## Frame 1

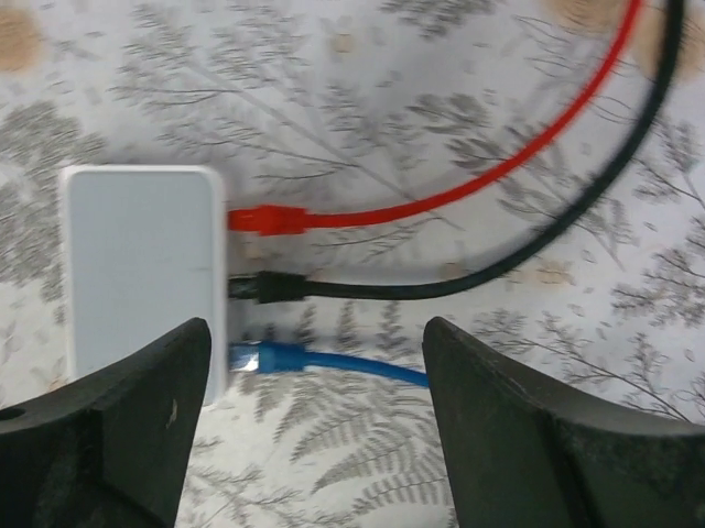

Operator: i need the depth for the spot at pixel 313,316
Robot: 21.5cm
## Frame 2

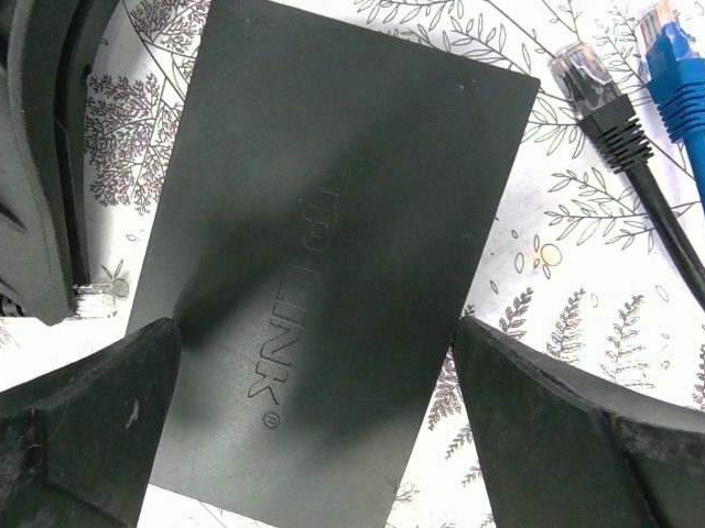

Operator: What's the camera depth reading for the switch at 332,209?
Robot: 14.4cm
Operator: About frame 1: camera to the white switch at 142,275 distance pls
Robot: 19.1cm
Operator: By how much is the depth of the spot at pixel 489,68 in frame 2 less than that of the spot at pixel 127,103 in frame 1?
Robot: 6.6cm
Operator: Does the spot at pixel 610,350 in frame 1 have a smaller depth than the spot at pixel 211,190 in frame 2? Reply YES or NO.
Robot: NO
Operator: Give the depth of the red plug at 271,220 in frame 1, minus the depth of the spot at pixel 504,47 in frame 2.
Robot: 3.6cm
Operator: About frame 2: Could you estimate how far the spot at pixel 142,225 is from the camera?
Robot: 17.0cm
